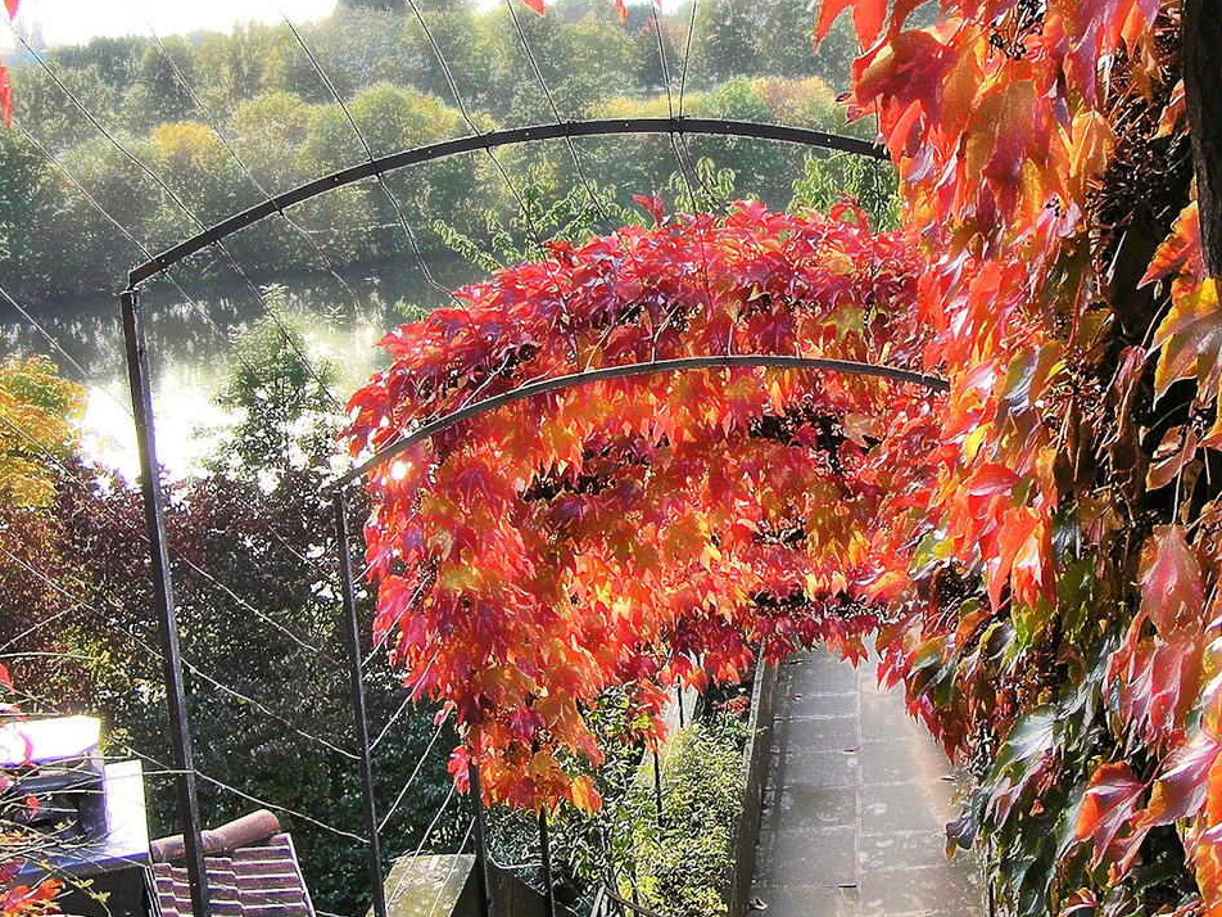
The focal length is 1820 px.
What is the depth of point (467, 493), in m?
5.936
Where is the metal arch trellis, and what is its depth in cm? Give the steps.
Pixel: (492, 143)
Edge pixels: (126, 281), (874, 143)
Apparent size = √((874 − 126)² + (281 − 143)²) = 761 px
True size ≈ 200.0 cm
Depth = focal length × true size ÷ apparent size = 1820 × 200.0 ÷ 761 = 478.3 cm
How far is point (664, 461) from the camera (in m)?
6.824
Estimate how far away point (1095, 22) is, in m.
3.169
